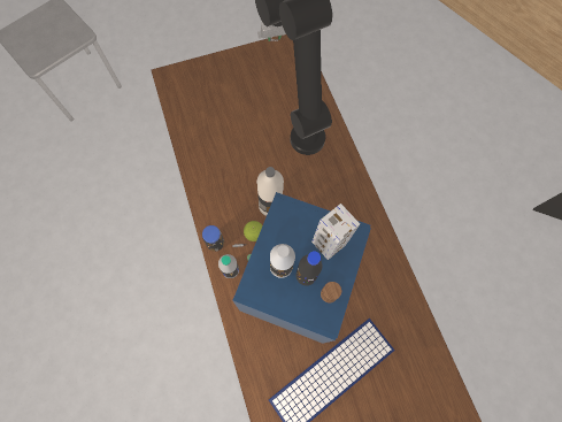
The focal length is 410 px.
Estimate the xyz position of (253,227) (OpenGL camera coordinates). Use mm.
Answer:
(-100, -57, -1454)

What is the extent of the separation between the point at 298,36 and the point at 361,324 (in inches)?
37.47

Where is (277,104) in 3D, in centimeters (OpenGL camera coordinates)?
(-1.5, 45.2, -171.0)

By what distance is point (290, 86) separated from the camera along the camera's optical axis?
5.709 ft

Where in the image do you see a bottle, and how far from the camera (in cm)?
[282, 260], 103.2 cm

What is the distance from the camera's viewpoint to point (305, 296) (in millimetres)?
1161

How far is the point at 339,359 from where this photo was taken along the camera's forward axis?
4.475 feet

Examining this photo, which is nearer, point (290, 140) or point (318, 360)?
point (318, 360)

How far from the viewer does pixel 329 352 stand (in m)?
1.373

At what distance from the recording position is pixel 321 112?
1.461 metres

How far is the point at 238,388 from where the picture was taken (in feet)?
6.910

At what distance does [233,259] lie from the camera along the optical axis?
4.449ft

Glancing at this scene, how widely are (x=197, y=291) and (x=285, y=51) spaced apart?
52.88 inches

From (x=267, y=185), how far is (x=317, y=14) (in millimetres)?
519

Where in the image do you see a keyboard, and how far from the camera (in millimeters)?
(330, 376), 1348 millimeters

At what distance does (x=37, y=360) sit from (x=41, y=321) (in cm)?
20.0

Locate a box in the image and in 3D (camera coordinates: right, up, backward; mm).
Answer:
[335, 231], at (133, -50, -1006)

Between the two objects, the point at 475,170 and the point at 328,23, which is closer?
the point at 328,23

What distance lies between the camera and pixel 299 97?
1.396 m

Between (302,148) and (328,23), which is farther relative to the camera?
(302,148)
